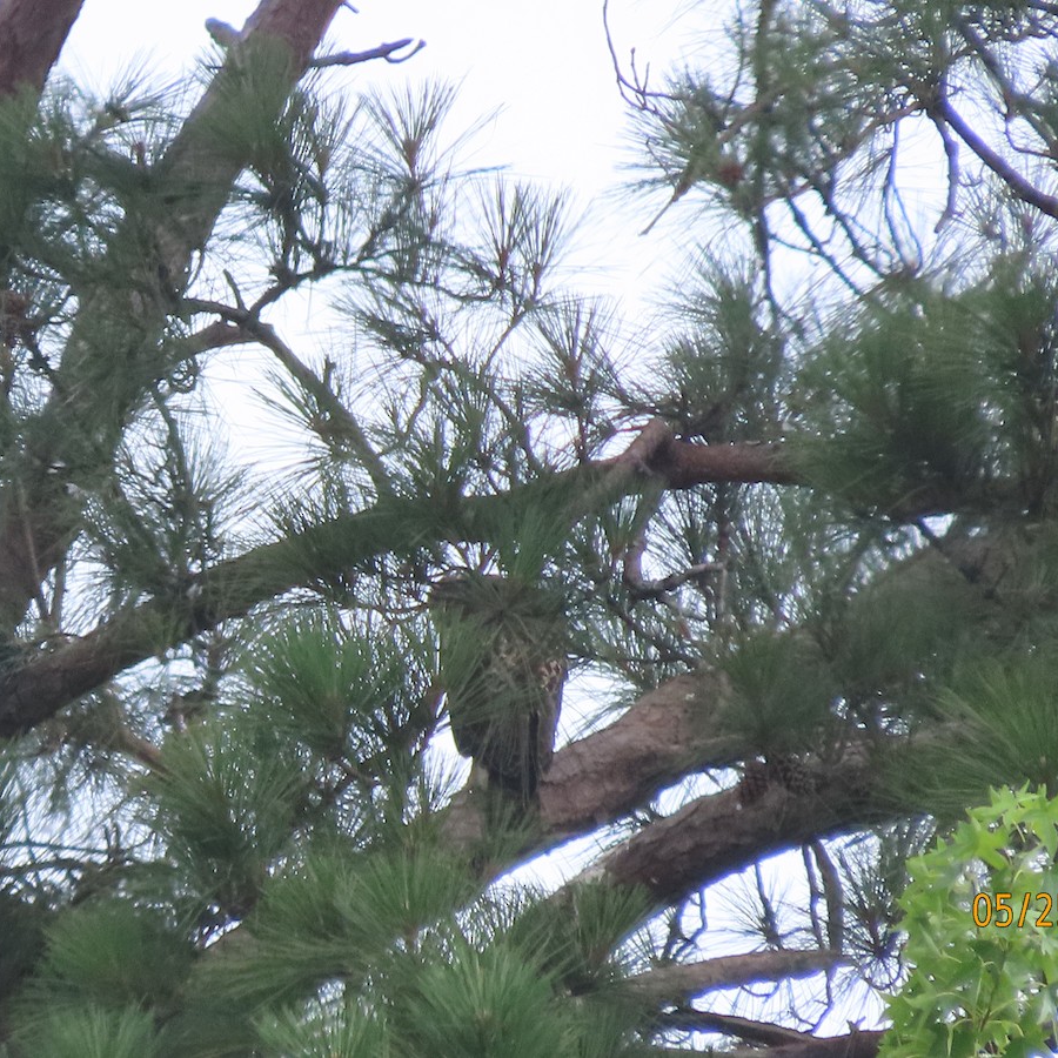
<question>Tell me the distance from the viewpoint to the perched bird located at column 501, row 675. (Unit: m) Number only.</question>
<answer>4.54</answer>
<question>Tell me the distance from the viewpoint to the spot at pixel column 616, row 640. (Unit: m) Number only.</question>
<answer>4.86</answer>
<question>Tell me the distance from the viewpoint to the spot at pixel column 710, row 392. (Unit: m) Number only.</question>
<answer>5.28</answer>
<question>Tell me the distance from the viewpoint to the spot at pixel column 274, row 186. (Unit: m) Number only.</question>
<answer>4.87</answer>
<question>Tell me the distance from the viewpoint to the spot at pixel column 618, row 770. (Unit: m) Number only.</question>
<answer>5.61</answer>
